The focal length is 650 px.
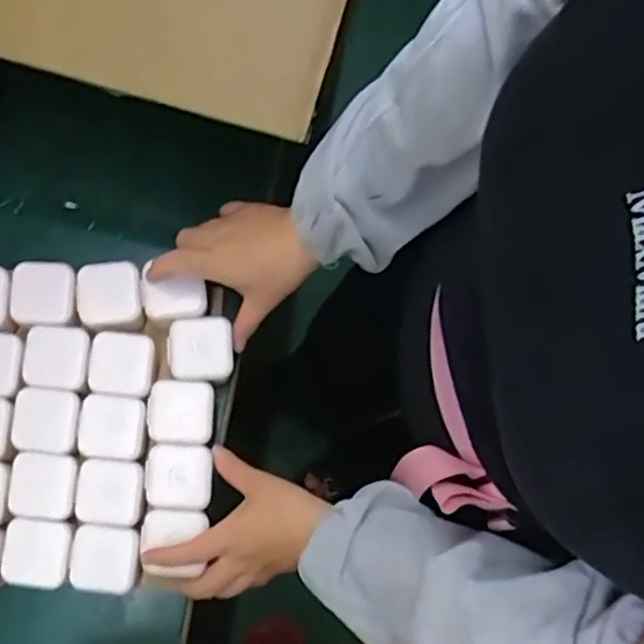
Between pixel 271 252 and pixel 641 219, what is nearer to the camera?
pixel 641 219

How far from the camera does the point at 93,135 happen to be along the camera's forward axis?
0.605 metres

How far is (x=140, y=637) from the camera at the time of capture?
0.553 m

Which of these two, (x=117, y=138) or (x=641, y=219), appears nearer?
(x=641, y=219)

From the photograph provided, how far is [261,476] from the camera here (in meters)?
0.510

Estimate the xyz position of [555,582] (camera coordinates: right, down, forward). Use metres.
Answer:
(0.126, 0.147, 0.373)

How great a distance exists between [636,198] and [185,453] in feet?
1.241

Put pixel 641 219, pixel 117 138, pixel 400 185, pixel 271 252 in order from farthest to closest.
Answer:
pixel 117 138
pixel 271 252
pixel 400 185
pixel 641 219

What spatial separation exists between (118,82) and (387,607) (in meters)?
0.405

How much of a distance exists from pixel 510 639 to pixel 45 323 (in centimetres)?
41.9

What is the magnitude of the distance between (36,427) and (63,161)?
0.840 ft

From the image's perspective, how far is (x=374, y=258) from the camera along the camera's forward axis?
51.6cm

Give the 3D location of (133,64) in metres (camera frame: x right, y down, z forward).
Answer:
(-0.138, -0.181, 0.474)

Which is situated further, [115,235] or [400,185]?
[115,235]

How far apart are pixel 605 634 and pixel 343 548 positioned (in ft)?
0.526

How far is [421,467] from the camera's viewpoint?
47.7 centimetres

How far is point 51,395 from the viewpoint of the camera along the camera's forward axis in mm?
514

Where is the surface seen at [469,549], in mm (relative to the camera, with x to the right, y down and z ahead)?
(87, 141, 401)

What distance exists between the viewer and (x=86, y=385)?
1.723ft

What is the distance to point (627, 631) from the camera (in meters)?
0.317

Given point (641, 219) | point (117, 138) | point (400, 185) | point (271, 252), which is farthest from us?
point (117, 138)

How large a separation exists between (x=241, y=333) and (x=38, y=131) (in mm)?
269

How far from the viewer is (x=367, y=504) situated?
0.448 meters
